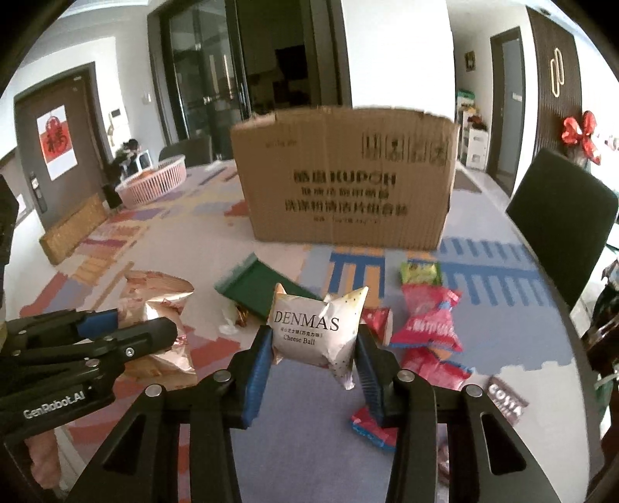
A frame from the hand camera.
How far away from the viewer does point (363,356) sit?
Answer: 93 mm
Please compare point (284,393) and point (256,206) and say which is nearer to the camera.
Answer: point (284,393)
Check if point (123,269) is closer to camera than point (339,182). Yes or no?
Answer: no
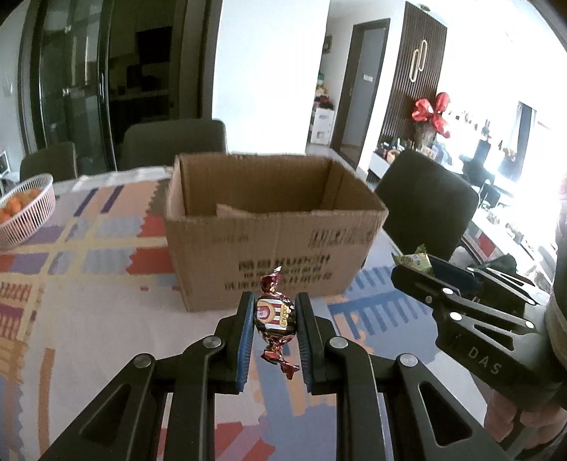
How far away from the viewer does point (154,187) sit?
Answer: 493 mm
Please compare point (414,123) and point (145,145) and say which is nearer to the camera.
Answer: point (145,145)
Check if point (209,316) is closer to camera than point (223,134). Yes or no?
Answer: yes
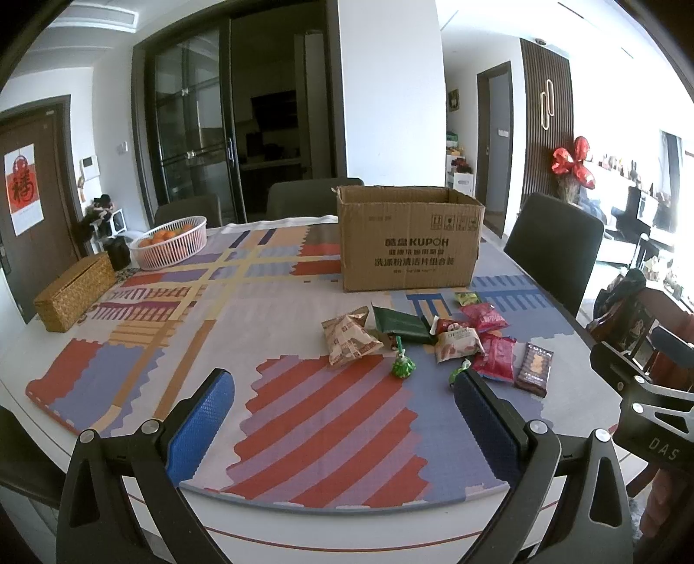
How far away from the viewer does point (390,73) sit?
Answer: 1095 mm
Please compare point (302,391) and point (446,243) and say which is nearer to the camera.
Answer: point (302,391)
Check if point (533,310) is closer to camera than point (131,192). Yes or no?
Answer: yes
